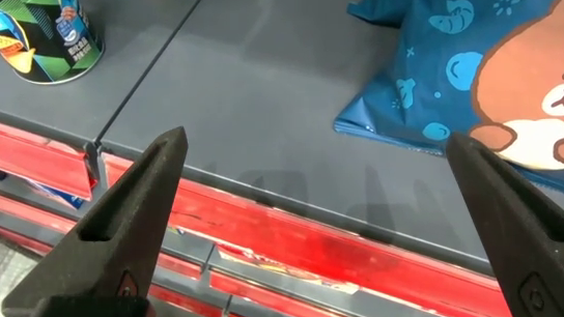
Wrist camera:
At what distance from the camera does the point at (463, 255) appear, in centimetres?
Around 20.0 centimetres
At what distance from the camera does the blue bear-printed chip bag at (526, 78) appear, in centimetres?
Around 16.0 centimetres
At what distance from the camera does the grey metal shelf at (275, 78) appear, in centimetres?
Around 26.7 centimetres
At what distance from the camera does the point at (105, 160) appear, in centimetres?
Around 22.8 centimetres
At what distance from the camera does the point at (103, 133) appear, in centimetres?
Around 24.2 centimetres
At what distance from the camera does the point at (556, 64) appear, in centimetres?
Around 15.2 centimetres
